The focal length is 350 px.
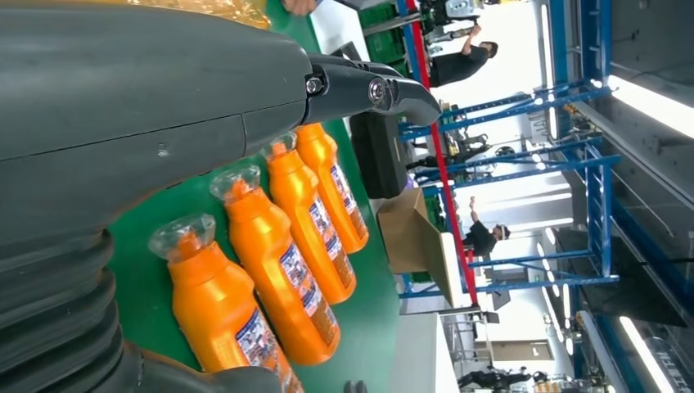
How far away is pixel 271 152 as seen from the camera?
0.529 m
